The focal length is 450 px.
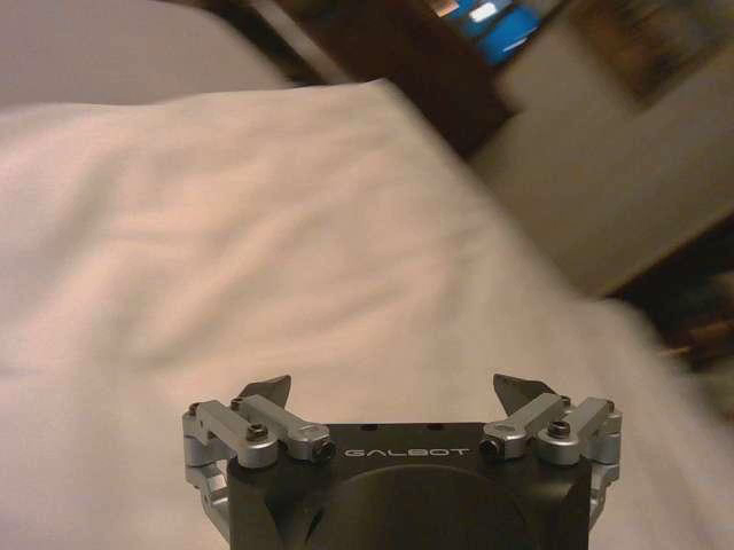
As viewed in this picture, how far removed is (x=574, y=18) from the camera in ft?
8.963

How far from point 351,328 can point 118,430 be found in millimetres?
252

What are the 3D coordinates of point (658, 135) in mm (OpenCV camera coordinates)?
(1874, -942, 2904)

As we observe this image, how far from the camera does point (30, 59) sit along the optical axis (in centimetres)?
63.9

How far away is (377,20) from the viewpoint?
2537mm

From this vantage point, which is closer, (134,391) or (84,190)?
(134,391)

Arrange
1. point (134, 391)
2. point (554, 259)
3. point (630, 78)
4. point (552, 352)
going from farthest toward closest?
point (554, 259) > point (630, 78) > point (552, 352) > point (134, 391)

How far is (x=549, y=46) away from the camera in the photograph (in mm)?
2823

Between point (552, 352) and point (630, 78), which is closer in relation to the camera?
point (552, 352)

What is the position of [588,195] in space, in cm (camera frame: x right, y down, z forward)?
(153.8, -60.2, 315.5)

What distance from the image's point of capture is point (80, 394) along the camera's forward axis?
0.789ft

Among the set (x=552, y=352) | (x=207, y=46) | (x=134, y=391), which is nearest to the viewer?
(x=134, y=391)

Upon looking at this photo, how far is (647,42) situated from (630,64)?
0.136 m

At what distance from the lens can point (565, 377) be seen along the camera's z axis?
831mm

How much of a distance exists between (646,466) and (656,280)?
2.801 metres

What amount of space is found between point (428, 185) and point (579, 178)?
8.319 feet

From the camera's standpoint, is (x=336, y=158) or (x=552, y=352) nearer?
(x=336, y=158)

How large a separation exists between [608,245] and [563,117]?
984 millimetres

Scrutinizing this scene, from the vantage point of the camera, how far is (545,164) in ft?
10.271

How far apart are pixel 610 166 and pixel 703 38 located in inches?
32.84

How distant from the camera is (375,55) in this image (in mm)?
2619

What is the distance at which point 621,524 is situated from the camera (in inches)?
23.85

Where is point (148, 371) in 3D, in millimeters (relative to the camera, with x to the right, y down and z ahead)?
(-136, 56, 278)
